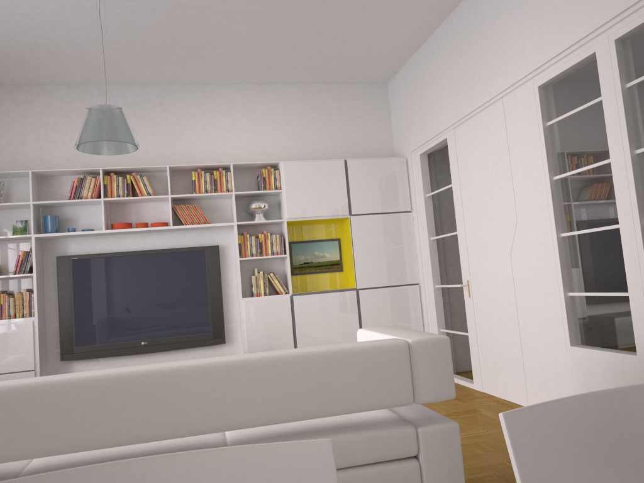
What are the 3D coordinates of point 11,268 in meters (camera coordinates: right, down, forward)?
(-3.19, 0.40, 5.73)

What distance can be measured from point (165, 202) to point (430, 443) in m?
4.59

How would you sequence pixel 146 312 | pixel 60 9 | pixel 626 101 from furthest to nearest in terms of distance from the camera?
pixel 146 312
pixel 60 9
pixel 626 101

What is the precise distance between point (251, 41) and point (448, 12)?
1886 mm

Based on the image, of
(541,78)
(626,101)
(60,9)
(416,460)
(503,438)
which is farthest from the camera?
(60,9)

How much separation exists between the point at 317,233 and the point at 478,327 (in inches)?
86.5

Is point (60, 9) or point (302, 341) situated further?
point (302, 341)

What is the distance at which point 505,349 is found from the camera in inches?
183

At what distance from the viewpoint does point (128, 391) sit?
2020 mm

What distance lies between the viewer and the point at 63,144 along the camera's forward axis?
19.9 ft

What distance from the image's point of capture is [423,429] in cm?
225

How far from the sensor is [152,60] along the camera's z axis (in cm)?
568

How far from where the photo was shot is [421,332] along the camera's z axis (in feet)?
8.27

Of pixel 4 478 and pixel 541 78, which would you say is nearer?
pixel 4 478

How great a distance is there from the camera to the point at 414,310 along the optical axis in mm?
6293

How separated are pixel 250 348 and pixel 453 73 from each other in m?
3.42

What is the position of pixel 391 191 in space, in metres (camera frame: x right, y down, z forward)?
(0.80, -0.44, 6.39)

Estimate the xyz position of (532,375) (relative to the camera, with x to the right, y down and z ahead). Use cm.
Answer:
(162, 112, 428)

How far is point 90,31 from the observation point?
4.94 metres

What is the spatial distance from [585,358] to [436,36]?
3396 mm

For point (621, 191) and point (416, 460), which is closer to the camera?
point (416, 460)

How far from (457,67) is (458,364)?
3.17 meters

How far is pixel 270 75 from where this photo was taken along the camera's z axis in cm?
634
